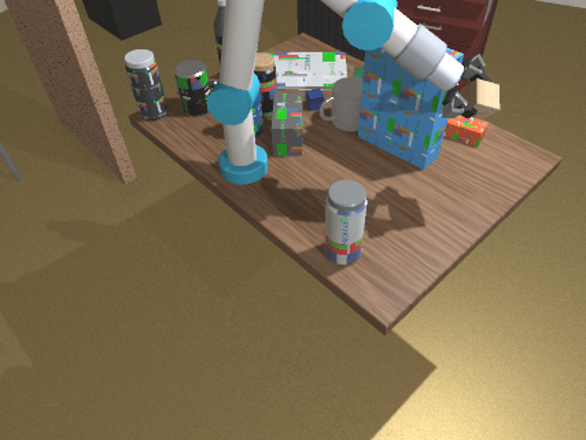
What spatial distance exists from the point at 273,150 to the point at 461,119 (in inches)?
16.51

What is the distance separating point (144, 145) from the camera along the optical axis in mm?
2436

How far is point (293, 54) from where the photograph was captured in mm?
1335

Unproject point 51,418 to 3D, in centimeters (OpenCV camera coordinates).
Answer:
(-75.0, 61.7, 154.1)

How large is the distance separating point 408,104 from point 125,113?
80.76 inches

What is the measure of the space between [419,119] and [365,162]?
14.8cm

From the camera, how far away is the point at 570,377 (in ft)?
5.168

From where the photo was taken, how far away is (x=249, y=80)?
85.6cm

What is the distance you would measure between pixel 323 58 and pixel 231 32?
582mm

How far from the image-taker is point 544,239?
196.3 centimetres

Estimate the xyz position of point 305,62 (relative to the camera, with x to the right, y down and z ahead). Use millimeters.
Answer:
(34, -424, 1304)

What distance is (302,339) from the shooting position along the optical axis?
169.7cm

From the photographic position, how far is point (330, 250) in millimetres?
842

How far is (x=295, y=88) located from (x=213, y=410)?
3.318 feet

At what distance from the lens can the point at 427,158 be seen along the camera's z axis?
1.002 metres

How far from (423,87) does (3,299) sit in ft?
5.620

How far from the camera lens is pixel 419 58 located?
74.9 centimetres

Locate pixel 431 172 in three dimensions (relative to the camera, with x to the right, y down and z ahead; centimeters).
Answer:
(29.0, -10.1, 101.6)
